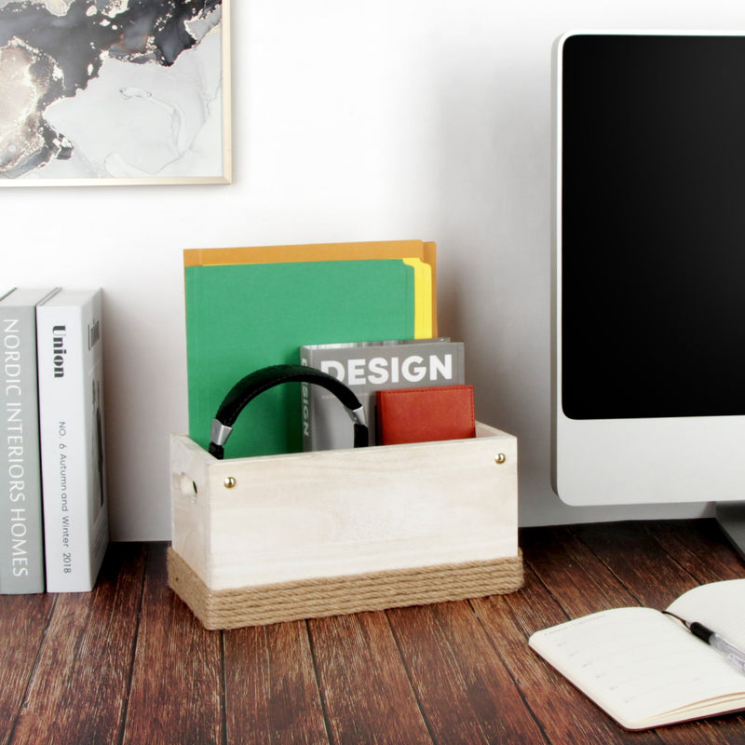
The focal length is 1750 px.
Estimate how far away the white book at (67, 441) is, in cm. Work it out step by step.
Opposite edges: (69, 289), (76, 591)
True span ≈ 28.0 cm
Apparent span = √((76 − 69)² + (591 − 289)²) = 302 px
Distance from the camera = focal length × true span ÷ apparent span = 1750 × 28.0 ÷ 302 = 162.3 cm
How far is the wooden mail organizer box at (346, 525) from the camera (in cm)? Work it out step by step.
Opposite edges: (172, 534), (517, 518)
True span ≈ 30.8 cm
Apparent span = √((517 − 172)² + (534 − 518)²) = 345 px
Distance from the camera = focal length × true span ÷ apparent span = 1750 × 30.8 ÷ 345 = 156.2 cm
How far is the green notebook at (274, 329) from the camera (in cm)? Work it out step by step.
Opposite edges: (185, 313), (425, 313)
True span ≈ 22.2 cm
Apparent span = 425 − 185 = 240 px
Distance from the camera = focal length × true span ÷ apparent span = 1750 × 22.2 ÷ 240 = 161.9 cm
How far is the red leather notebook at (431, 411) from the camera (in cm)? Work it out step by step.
Opposite edges: (376, 419), (475, 411)
True span ≈ 9.0 cm
Apparent span = √((475 − 376)² + (419 − 411)²) = 99 px
Distance from the camera = focal length × true span ÷ apparent span = 1750 × 9.0 ÷ 99 = 159.1 cm
